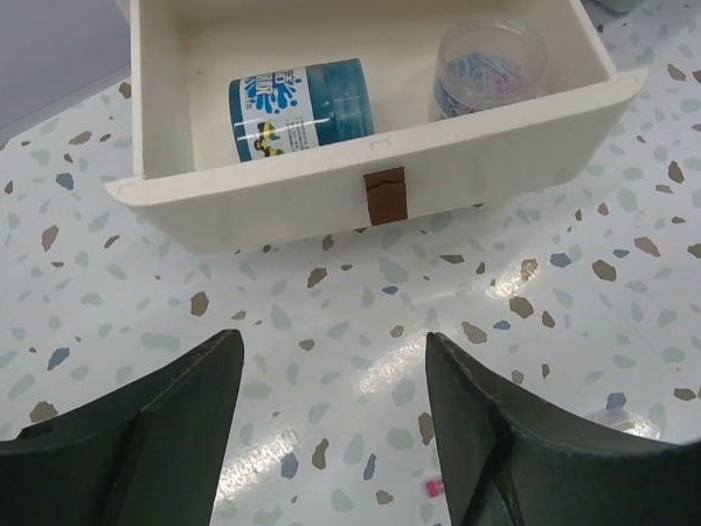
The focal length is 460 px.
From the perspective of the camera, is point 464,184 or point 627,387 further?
point 627,387

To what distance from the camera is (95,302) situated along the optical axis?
35.2 cm

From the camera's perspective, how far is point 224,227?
0.25 m

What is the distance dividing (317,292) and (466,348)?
0.383ft

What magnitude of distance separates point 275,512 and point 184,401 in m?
0.24

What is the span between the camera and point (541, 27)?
0.26m

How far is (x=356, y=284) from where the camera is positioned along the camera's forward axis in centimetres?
34.5

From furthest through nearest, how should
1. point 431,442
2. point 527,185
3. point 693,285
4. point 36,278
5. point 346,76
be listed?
point 36,278, point 693,285, point 431,442, point 527,185, point 346,76

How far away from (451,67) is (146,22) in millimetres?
175

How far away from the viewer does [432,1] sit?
317 mm

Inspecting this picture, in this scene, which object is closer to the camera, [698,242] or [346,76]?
[346,76]

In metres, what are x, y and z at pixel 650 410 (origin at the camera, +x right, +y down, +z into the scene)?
(0.203, 0.100, 0.300)

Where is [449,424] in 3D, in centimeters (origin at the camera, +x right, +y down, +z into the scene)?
(2.5, 4.1, 11.4)

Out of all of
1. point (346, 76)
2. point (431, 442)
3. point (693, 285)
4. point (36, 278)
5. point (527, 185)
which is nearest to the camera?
point (346, 76)

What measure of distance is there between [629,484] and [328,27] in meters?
0.34

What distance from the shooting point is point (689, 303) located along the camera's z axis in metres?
0.33

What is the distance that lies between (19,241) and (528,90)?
398mm

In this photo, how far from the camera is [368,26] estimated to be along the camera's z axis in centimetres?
32.1

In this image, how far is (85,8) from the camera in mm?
399

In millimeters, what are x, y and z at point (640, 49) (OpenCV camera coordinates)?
(266, -196, 410)

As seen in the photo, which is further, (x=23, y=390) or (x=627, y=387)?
(x=23, y=390)

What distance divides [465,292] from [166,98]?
0.781 ft

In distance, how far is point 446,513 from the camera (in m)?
0.29
